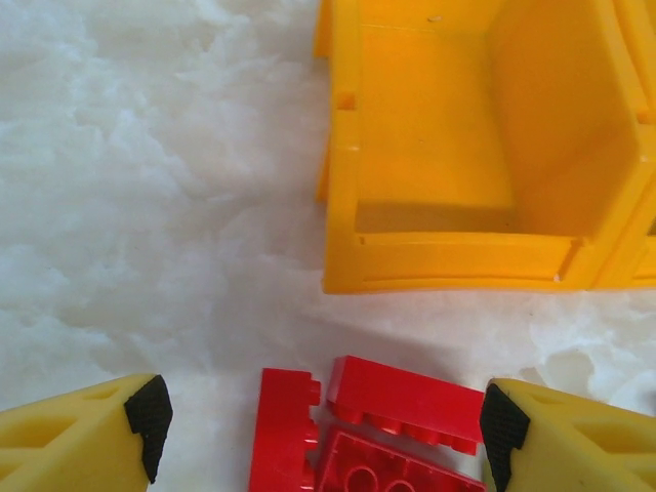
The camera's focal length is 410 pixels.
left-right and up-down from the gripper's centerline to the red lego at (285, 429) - Left 1.4 centimeters, down 5.2 centimeters.
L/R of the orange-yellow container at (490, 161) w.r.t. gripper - Right.
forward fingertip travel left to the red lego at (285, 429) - 3.4 centimeters.
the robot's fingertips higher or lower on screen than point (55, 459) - Higher.
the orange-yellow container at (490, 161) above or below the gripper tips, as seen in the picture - Above.
